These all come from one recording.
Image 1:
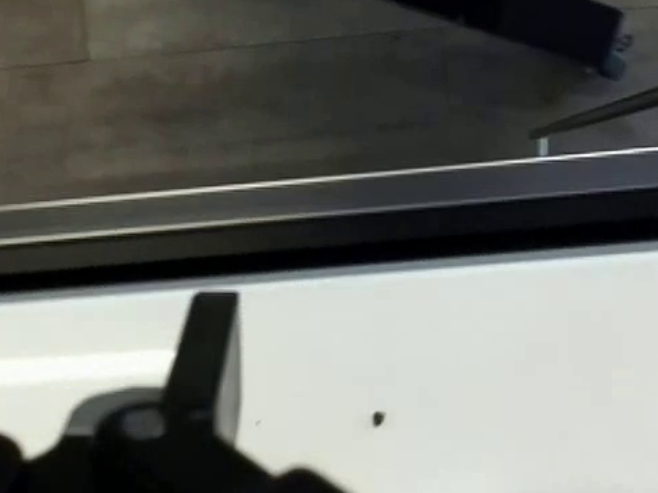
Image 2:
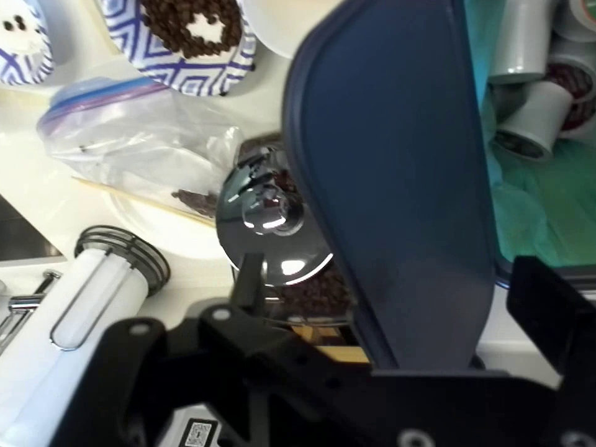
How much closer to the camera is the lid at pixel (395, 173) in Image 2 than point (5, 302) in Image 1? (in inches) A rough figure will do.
10

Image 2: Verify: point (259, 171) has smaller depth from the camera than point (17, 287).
yes

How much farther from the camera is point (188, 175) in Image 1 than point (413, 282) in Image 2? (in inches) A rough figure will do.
45

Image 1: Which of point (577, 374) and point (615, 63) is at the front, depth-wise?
point (577, 374)

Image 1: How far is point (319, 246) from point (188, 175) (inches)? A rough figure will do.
35

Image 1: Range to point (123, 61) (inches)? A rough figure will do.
53

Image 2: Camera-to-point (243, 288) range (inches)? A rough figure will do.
5

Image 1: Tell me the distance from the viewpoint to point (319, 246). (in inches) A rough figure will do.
19

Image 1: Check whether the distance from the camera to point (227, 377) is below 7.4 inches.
yes

